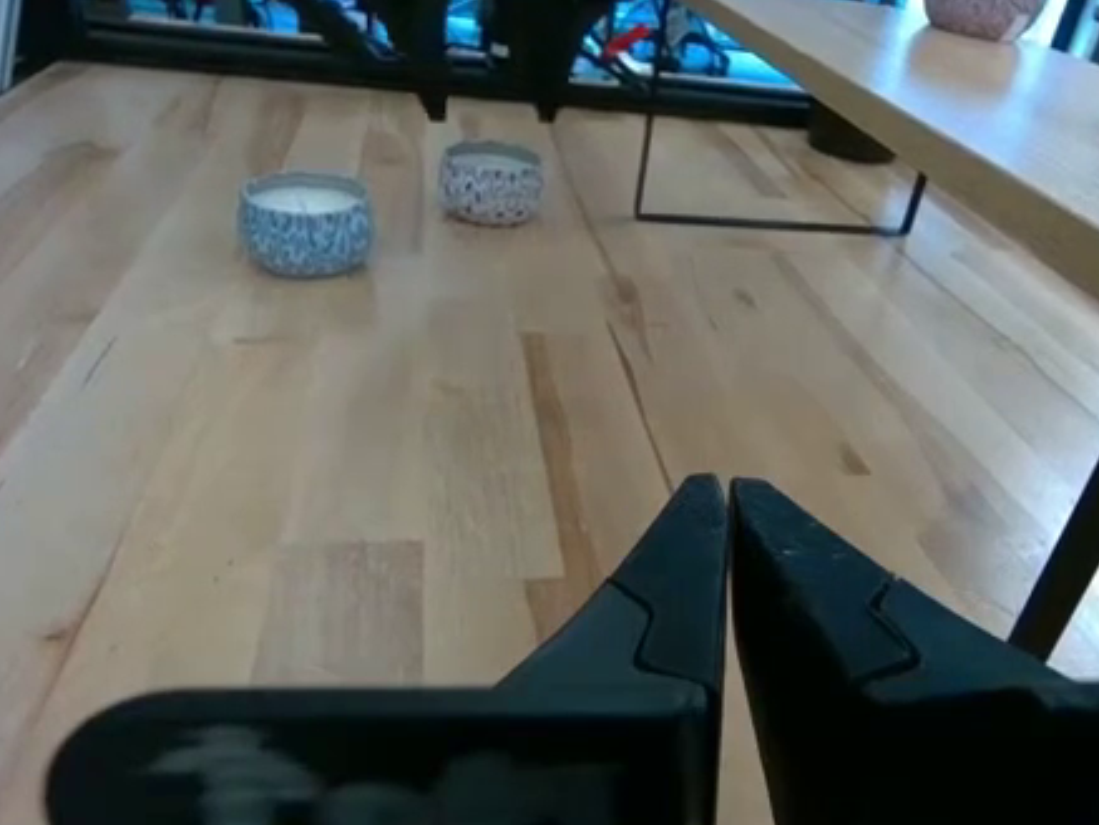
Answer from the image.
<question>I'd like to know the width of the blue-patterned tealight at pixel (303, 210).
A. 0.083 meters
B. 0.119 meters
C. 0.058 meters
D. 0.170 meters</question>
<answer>C</answer>
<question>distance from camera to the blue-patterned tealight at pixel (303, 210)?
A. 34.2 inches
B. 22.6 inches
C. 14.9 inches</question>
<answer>C</answer>
